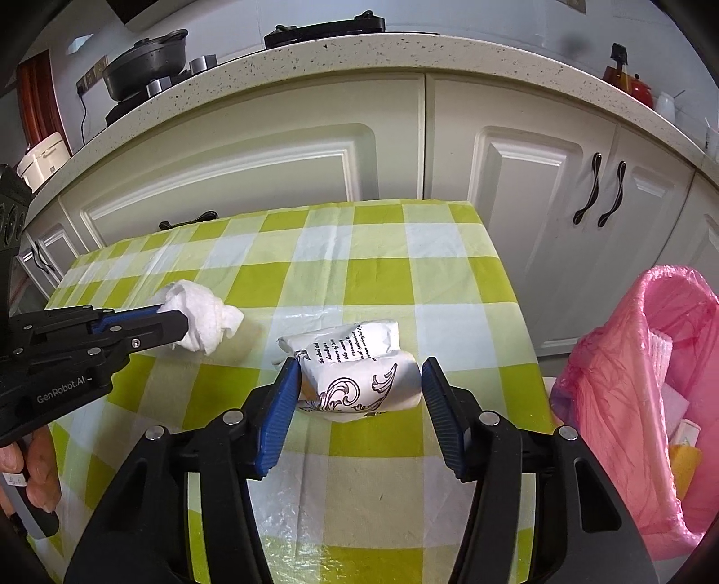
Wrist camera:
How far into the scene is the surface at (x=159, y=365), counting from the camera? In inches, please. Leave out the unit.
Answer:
7.6
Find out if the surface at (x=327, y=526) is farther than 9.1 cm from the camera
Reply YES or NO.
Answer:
YES
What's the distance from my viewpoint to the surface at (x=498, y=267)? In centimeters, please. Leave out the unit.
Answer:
23.6
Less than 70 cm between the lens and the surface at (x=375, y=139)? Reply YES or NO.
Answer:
YES
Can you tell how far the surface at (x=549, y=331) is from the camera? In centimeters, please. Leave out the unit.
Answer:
57.3
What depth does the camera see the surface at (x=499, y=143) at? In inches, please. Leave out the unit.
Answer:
10.9
